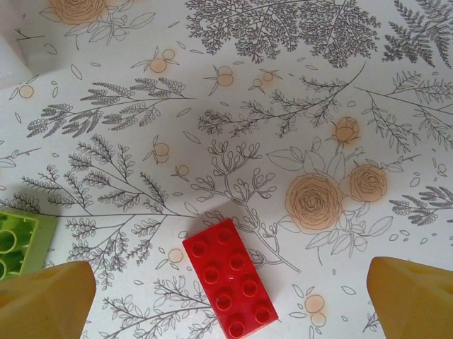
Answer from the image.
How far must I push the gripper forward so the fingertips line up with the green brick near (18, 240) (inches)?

2.0 in in the pointing direction.

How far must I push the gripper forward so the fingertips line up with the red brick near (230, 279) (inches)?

1.8 in in the pointing direction.

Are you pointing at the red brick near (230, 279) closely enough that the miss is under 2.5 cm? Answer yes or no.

No

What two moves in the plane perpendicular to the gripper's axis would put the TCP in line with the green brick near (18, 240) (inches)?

Go 4.6 in to the left and 1.1 in down.

